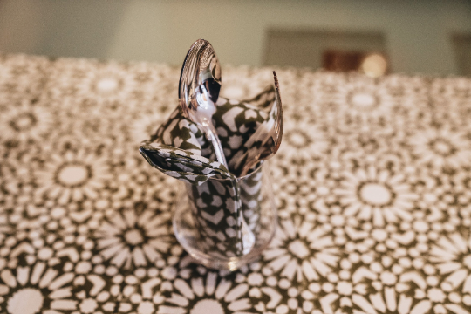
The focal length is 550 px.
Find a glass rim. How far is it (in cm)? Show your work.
Location: (242, 177)
Opposite edges: (208, 180), (264, 162)
Size in the image = √((264 − 208)² + (180 − 162)²) = 59 px
True size ≈ 4.4 cm
Depth = focal length × true size / size in the image = 550 × 4.4 / 59 = 41.0 cm
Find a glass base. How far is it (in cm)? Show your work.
Location: (215, 258)
Opposite edges: (175, 235), (276, 227)
Size in the image = √((276 − 175)² + (235 − 227)²) = 101 px
True size ≈ 8.7 cm
Depth = focal length × true size / size in the image = 550 × 8.7 / 101 = 47.4 cm
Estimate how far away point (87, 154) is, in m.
0.56
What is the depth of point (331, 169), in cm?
54.5
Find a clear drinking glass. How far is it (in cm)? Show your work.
Location: (227, 219)
Opposite edges: (180, 242), (273, 195)
Size in the image = √((273 − 180)² + (242 − 195)²) = 104 px
True size ≈ 8.3 cm
Depth = focal length × true size / size in the image = 550 × 8.3 / 104 = 43.9 cm
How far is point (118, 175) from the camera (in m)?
0.54
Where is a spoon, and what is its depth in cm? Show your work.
Location: (201, 91)
Opposite edges: (195, 41), (217, 160)
Size in the image = √((217 − 195)² + (160 − 41)²) = 121 px
True size ≈ 8.9 cm
Depth = focal length × true size / size in the image = 550 × 8.9 / 121 = 40.5 cm
